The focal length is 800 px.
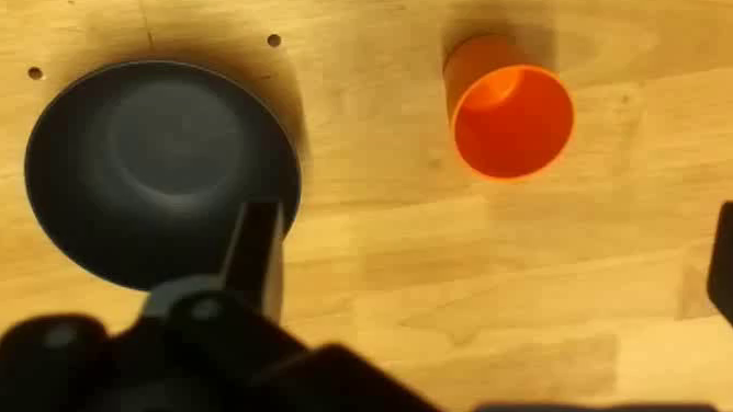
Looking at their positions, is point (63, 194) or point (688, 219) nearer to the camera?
point (63, 194)

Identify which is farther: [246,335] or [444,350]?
[444,350]

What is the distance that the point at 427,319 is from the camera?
66.8cm

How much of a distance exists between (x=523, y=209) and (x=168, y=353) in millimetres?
527

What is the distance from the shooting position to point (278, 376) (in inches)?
3.70

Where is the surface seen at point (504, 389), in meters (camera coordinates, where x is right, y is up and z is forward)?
(0.120, -0.159, 0.718)

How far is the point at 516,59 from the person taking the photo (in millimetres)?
502

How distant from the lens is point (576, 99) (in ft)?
1.872

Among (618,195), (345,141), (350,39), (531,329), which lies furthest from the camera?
(531,329)

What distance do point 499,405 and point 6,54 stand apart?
0.492 m

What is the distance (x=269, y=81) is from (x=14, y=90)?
6.70 inches

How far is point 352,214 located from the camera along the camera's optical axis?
1.991 ft

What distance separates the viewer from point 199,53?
0.529 metres

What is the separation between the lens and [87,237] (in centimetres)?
54.7

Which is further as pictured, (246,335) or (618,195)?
(618,195)

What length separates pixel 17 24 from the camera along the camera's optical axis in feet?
1.668

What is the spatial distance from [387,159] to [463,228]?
0.286 ft

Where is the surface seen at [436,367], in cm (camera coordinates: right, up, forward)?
(5.9, -13.6, 69.6)

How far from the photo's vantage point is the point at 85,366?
0.102 m

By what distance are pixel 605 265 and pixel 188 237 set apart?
329 millimetres

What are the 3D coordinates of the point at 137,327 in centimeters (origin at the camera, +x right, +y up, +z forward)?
(-3.4, -1.8, 12.0)

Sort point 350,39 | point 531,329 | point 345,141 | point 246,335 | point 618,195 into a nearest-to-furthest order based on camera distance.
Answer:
point 246,335 < point 350,39 < point 345,141 < point 618,195 < point 531,329

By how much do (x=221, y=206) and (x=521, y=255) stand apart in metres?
0.238
